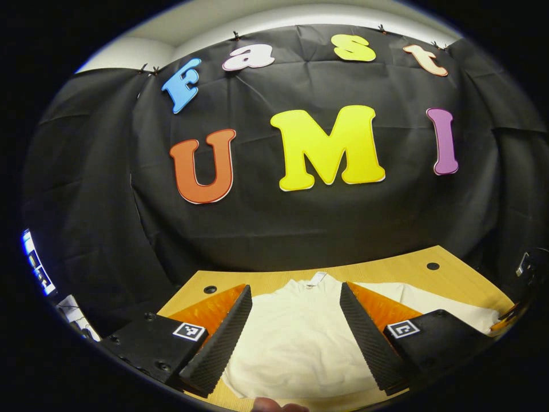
How far does point (180, 266) lie from the point of view of this shot? A rough figure will do. 773 mm
What is the depth value of point (301, 153)? A rough figure will do. 540 mm
If I drew a straight line from point (180, 266) to point (445, 183), how long would it be? A rough figure will do. 1214 mm
Check whether the distance from the camera to point (219, 288) is below 400 mm. (Y/N) N
If you measured from the camera, how much farther would point (146, 179) be than point (346, 189)? A rough figure will do. 130 mm
